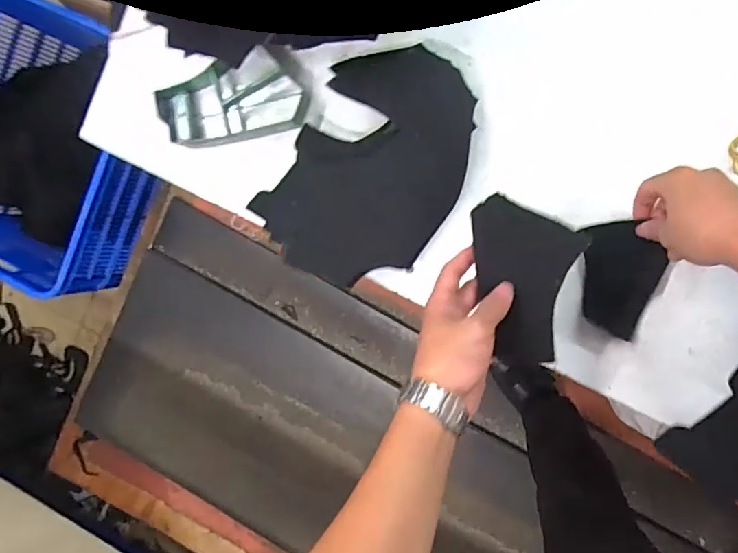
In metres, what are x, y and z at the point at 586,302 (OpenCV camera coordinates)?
(0.230, 0.027, 0.522)

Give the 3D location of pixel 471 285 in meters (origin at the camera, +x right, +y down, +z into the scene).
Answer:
(0.096, 0.008, 0.465)

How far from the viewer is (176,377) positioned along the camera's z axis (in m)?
1.32

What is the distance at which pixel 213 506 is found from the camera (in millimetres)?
1392

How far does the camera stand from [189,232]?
4.181 feet

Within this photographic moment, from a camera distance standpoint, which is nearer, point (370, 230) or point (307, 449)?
point (370, 230)

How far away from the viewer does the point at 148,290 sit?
130.5 centimetres

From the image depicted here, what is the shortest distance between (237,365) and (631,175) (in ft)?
3.40

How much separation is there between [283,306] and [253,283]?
0.298 ft

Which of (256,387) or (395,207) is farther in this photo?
(256,387)

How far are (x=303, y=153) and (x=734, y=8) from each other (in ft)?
1.54

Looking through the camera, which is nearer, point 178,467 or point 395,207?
point 395,207

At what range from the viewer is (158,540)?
1537 mm

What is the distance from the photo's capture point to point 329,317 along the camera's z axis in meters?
1.24

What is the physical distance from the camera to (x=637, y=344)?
0.53 meters

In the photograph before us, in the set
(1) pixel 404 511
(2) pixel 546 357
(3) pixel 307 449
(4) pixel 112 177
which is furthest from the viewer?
(3) pixel 307 449

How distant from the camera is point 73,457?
1449 mm

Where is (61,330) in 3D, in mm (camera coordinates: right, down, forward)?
(-879, 154, 1517)

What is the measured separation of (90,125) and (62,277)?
0.69 meters

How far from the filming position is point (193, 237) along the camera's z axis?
1278 mm

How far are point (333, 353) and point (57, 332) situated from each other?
0.86 metres

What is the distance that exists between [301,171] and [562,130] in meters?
0.29

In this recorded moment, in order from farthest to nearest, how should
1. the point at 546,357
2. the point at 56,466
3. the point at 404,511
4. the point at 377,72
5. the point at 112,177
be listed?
1. the point at 56,466
2. the point at 112,177
3. the point at 377,72
4. the point at 546,357
5. the point at 404,511
